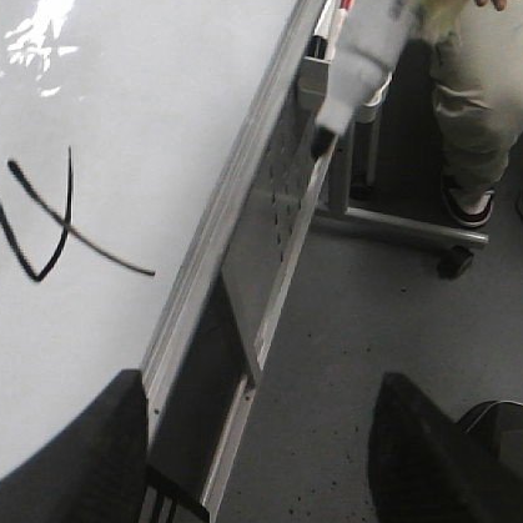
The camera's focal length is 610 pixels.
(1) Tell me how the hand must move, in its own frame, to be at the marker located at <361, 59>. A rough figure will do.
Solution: 0.02 m right, 0.06 m up and 0.05 m forward in the gripper frame.
